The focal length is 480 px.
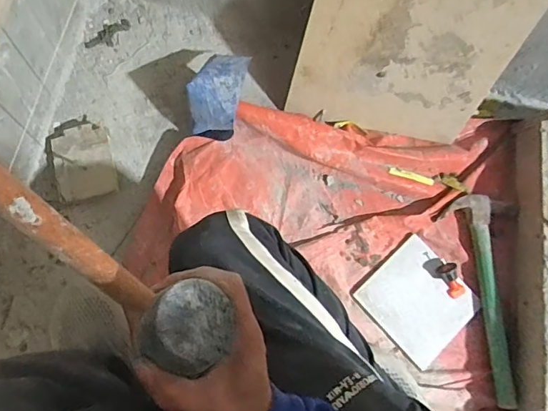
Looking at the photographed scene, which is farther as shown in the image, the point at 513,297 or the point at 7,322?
the point at 513,297

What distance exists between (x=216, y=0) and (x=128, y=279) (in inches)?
22.93

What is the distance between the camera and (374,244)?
802 millimetres

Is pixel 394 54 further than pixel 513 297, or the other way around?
pixel 513 297

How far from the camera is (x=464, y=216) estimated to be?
82.3cm

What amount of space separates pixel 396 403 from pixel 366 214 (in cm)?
36.0

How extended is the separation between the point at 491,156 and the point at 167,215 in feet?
1.820

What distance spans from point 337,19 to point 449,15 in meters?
0.149

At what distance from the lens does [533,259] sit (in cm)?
77.1

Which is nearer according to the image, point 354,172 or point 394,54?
point 394,54

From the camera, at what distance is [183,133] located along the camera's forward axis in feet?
2.641

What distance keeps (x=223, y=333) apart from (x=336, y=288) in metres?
0.466

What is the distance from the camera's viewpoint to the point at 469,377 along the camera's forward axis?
2.569ft

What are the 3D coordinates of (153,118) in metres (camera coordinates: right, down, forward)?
(-0.210, -0.152, 0.803)

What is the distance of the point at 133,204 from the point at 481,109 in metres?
0.613

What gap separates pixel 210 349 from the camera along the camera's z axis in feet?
1.050

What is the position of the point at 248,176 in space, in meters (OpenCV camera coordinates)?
(-0.045, -0.050, 0.797)

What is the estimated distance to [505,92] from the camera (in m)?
0.884

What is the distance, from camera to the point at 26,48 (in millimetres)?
617

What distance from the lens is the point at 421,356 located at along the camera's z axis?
0.777 m

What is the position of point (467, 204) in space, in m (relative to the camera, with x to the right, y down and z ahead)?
(0.306, -0.005, 0.817)
